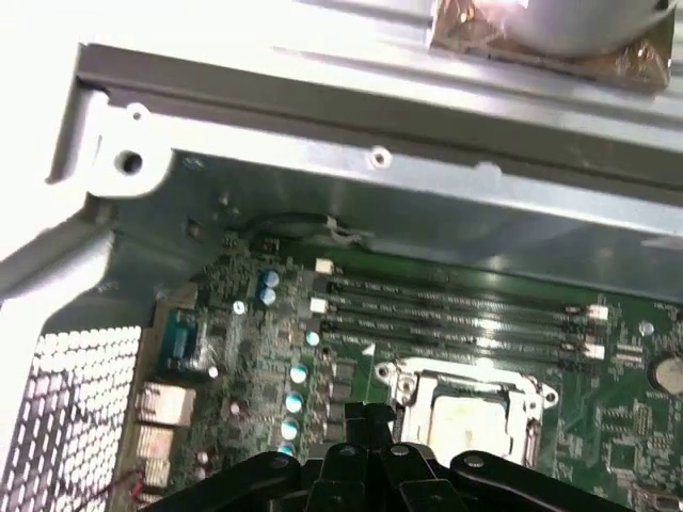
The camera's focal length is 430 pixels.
lens-to-circuit board at 352,352 distance (centimeters) = 22.9
the surface at 208,472 distance to camera (centimeters) = 21.3
the surface at 40,125 to the surface at 208,472 dist (centimeters) = 18.7
